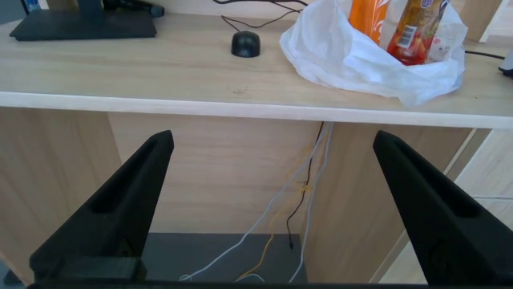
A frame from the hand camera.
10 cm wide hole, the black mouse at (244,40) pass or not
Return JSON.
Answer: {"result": true}
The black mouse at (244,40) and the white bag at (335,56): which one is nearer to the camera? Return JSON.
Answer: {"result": "white bag"}
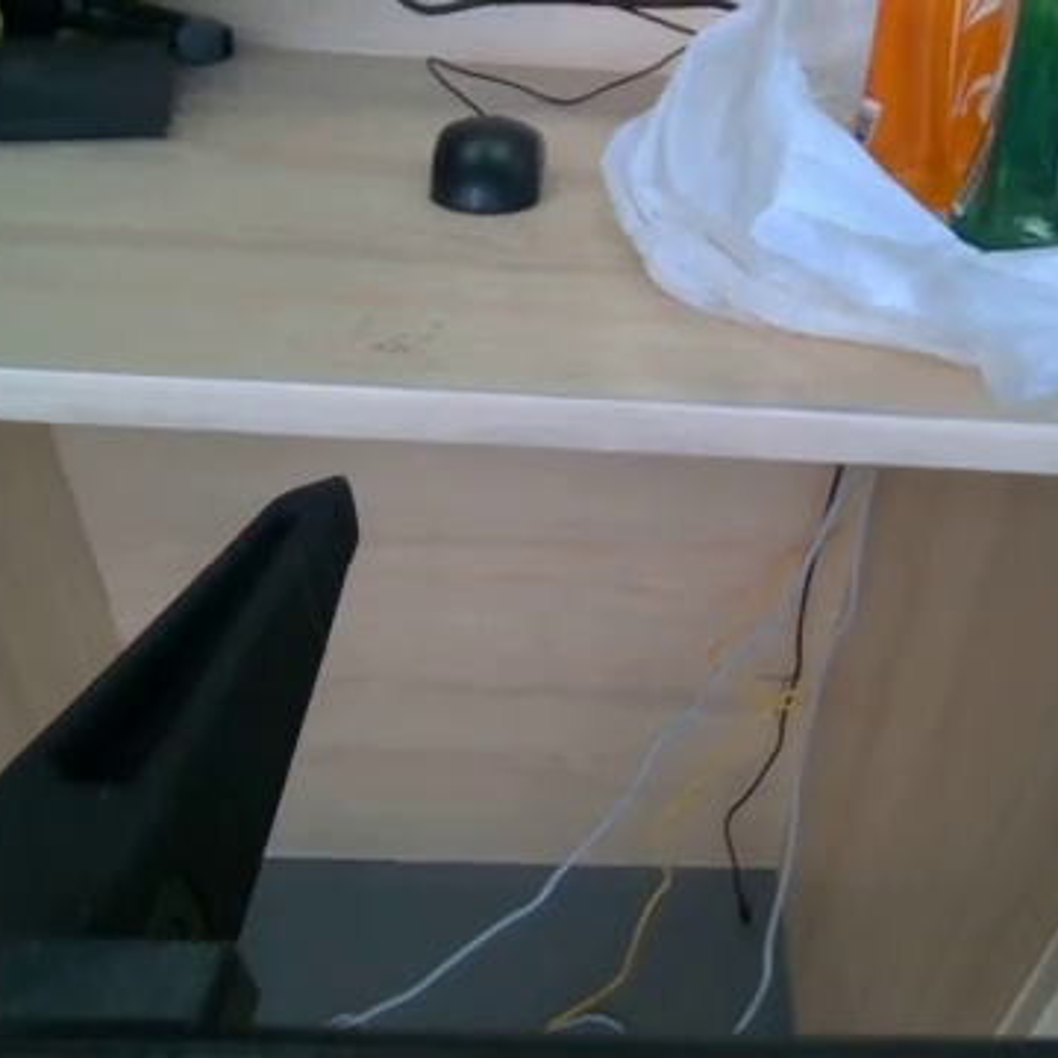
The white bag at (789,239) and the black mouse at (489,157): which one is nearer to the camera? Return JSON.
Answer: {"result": "white bag"}
